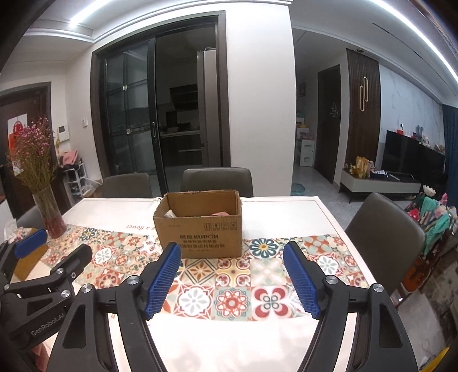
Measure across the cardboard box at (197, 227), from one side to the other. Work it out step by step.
Actual span: about 20.5 cm
Opposite edges: (197, 191), (197, 257)
Apparent span = 257 - 191 = 66 px
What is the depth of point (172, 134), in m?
3.347
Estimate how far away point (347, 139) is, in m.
2.138
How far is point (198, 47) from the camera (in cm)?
220.5
